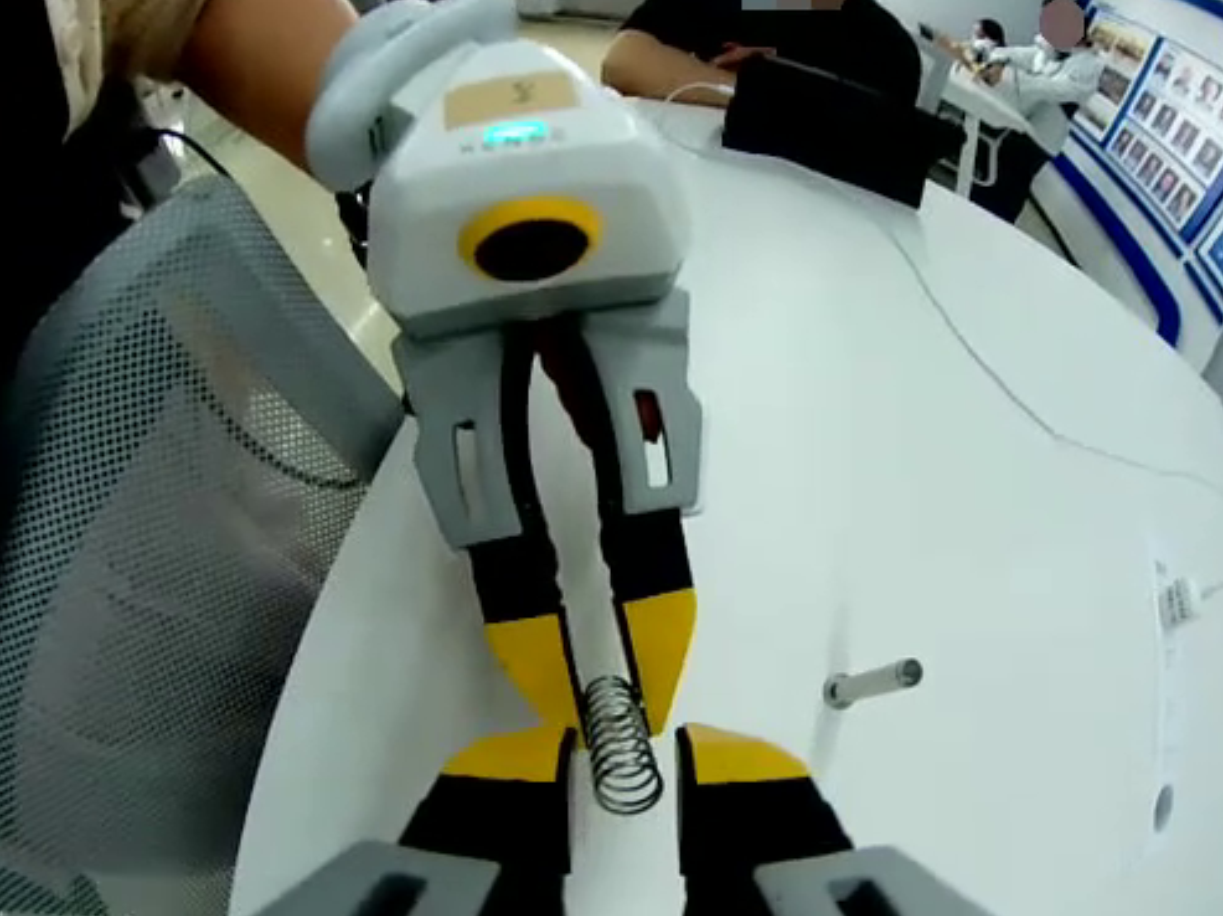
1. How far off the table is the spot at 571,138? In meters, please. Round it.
Its height is 0.18m.
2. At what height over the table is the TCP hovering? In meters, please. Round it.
I'd estimate 0.08m.
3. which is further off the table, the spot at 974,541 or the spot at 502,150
It's the spot at 502,150.
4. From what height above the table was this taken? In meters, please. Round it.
The camera is at 0.22m.
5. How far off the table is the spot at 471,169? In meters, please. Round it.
It's 0.18m up.
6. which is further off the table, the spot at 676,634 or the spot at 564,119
The spot at 564,119 is higher.
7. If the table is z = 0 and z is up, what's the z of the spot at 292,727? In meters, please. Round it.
Its height is 0.00m.
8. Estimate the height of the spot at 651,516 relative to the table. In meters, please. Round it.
It's 0.10m up.
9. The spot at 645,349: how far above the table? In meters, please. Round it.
It's 0.11m up.
